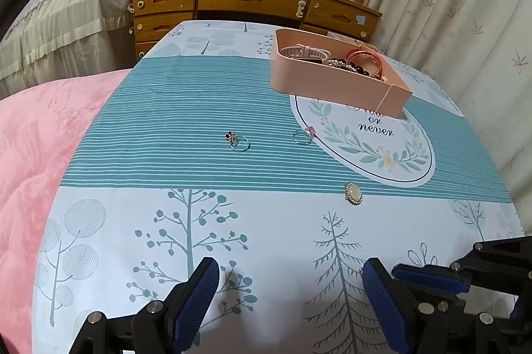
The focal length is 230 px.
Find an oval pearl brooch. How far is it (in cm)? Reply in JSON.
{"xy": [353, 193], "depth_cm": 18.6}
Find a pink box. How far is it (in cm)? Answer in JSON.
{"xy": [338, 80], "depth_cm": 23.2}
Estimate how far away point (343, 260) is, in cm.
15.8
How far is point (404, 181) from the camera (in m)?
0.22
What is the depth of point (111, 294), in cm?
10.6
